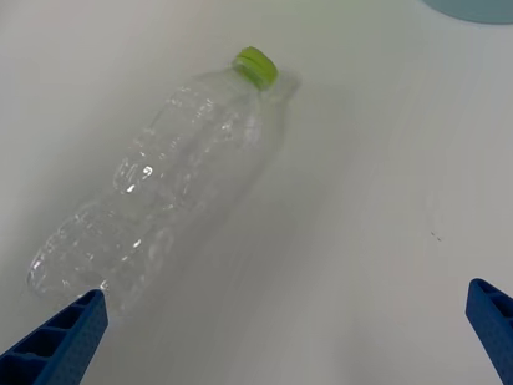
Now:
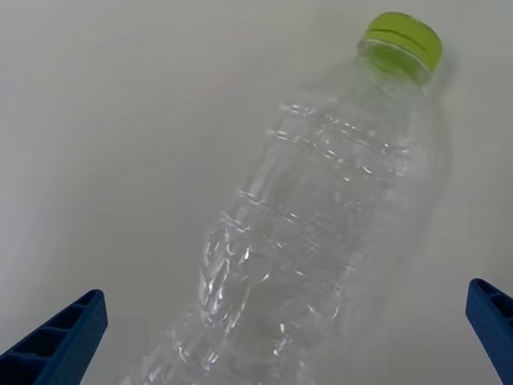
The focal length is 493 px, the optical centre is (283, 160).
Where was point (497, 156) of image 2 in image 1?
[311, 137]
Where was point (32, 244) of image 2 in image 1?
[34, 178]
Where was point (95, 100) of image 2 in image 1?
[90, 96]
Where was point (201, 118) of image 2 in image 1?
[150, 110]
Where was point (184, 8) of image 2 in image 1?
[156, 45]
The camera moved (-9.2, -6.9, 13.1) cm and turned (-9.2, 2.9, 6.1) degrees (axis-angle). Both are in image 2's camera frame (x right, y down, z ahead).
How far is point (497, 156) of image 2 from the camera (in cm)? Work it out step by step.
Same point in image 1: (311, 137)
Lens distortion: small
Corrected for the turn = (311, 137) rotated by (9.2, -2.9, -6.1) degrees = (279, 55)
Parallax in x = 279 - 497 = -218 px
Pixels from centre = 279 - 283 = -4 px
Depth = (focal length * move right - pixels from centre * move ahead) / parallax = (493 * (-9.2) - (-4) * 13.1) / (-218) = (-4535.6 - (-52.4)) / (-218) = -4483.2 / (-218) = 20.6 cm
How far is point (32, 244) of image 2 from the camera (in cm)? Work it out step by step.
Same point in image 1: (34, 178)
Lens distortion: small
Corrected for the turn = (34, 178) rotated by (9.2, -2.9, -6.1) degrees = (0, 127)
Parallax in y = 127 - 244 = -117 px
Pixels from centre = 127 - 160 = -33 px
Depth = (focal length * move down - pixels from centre * move ahead) / parallax = (493 * (-6.9) - (-33) * 13.1) / (-117) = (-3401.7 - (-432.3)) / (-117) = -2969.4 / (-117) = 25.4 cm
